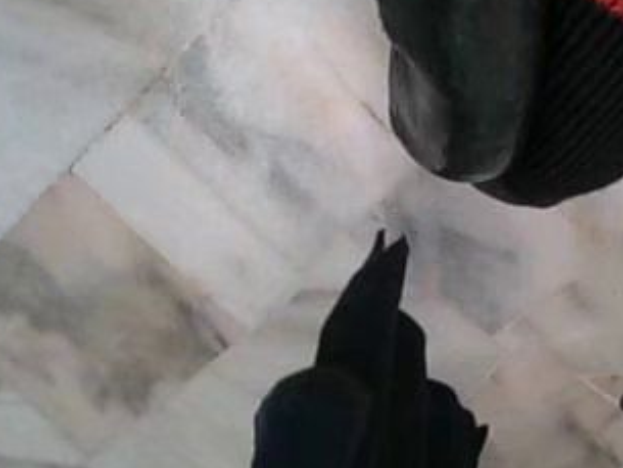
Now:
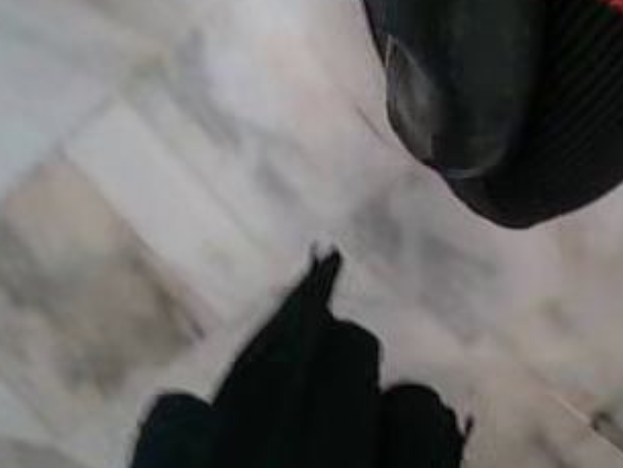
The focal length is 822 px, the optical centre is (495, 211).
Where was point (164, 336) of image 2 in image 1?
[188, 348]
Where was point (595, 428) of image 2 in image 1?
out of view
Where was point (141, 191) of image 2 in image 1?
[155, 205]
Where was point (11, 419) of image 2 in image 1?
[42, 444]
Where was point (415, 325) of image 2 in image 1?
[438, 319]
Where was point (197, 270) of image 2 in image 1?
[216, 281]
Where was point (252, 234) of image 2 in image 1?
[268, 240]
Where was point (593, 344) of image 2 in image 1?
[616, 324]
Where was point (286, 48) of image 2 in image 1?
[290, 50]
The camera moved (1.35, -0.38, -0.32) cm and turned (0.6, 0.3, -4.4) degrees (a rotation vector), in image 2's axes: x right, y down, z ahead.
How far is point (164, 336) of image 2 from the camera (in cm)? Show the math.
Match in image 1: (188, 348)
Lens distortion: small
Corrected for the turn = (188, 348) rotated by (-0.6, -0.3, 4.4) degrees = (173, 333)
Parallax in x = 173 - 164 = 9 px, too small to triangulate
Estimated depth ~ 108.5 cm
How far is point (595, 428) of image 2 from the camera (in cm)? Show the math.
Match in image 1: out of view, so can't triangulate
Estimated depth ~ 118.5 cm
